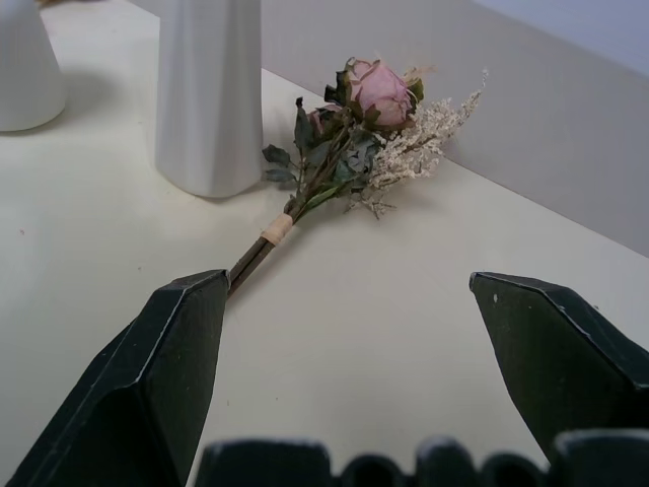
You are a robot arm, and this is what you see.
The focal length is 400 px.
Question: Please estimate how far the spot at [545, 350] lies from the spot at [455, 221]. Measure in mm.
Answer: 270 millimeters

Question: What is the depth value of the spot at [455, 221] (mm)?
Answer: 333 millimeters

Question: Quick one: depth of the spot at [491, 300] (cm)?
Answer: 9.6 centimeters

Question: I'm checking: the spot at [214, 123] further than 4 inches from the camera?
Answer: yes

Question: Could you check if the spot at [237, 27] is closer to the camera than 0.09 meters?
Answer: no

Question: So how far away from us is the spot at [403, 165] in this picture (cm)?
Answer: 29.9 centimeters

